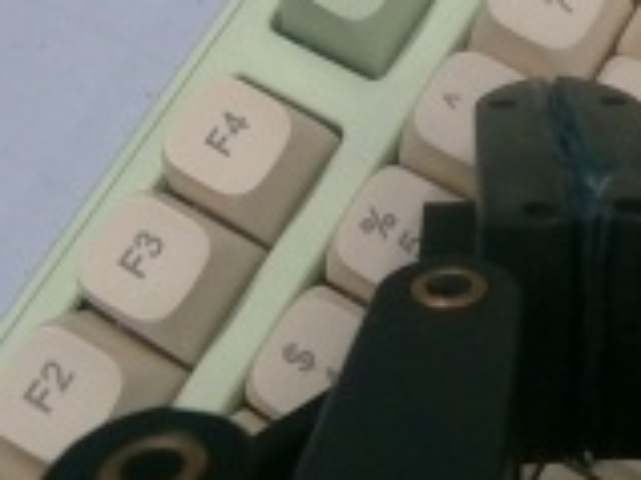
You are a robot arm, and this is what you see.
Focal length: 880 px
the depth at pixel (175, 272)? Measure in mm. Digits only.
116
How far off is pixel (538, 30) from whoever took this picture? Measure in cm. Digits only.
11.3
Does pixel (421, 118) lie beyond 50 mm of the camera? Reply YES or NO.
YES
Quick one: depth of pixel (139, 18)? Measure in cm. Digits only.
18.2
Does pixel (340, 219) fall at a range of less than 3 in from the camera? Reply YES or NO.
NO
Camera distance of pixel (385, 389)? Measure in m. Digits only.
0.066
